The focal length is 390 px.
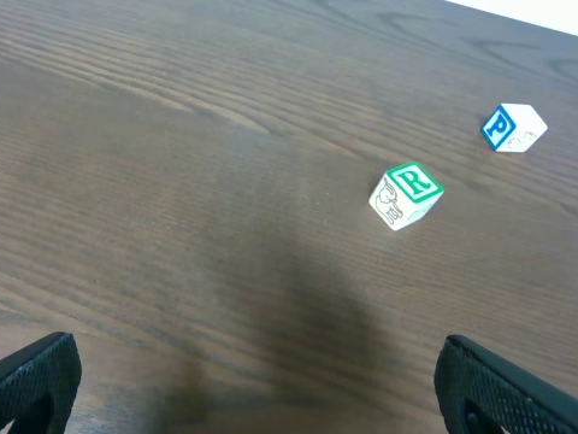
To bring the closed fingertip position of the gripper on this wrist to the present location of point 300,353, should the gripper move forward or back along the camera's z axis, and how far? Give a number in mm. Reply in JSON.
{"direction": "forward", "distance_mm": 112}

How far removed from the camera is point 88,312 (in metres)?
0.192

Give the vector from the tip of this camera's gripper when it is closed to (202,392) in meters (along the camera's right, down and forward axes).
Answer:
(-0.032, 0.050, 0.090)

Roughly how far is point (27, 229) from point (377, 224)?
218mm

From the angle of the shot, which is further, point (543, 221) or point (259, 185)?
point (543, 221)

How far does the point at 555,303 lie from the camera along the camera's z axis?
26.7 cm

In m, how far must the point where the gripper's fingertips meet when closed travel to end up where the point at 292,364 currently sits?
0.116

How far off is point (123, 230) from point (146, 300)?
4.7 cm

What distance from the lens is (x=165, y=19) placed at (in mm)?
365

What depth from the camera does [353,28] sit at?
0.431 m

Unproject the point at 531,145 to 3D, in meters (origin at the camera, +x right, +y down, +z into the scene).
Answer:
(0.217, -0.064, 0.370)

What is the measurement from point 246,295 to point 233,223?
0.162 ft

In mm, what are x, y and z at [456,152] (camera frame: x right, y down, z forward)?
(139, -54, 339)

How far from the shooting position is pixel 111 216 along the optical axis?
228 mm

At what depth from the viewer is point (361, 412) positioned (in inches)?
7.76

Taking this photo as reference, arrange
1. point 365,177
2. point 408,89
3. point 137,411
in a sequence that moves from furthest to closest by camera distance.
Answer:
point 408,89
point 365,177
point 137,411

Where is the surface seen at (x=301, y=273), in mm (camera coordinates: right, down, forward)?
(7, 34, 236)

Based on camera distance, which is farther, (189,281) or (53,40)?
(53,40)

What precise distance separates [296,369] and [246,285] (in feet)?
0.174

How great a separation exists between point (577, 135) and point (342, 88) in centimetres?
23.3

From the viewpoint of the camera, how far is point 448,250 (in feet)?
0.896

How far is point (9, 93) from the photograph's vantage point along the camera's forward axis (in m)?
0.267

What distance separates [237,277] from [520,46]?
0.472 metres

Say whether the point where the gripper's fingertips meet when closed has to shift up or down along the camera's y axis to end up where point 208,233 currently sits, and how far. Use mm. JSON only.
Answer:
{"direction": "up", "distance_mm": 24}

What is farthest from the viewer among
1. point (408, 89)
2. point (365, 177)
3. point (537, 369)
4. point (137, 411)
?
point (408, 89)

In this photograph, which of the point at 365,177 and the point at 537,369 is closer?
the point at 537,369

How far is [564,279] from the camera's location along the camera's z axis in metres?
0.281
